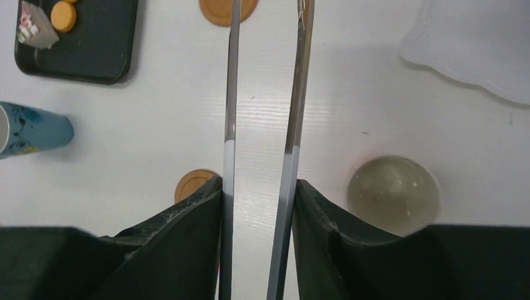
Looking down the gripper's axis, the fingertips are behind the round cookie at pixel 221,15 by 30.7 centimetres.
I need to move sideways to line up with the round cookie at pixel 221,15, and the move is 5.7 centimetres to the left.
Measured from the fingertips, the blue cup is 41.9 centimetres away.
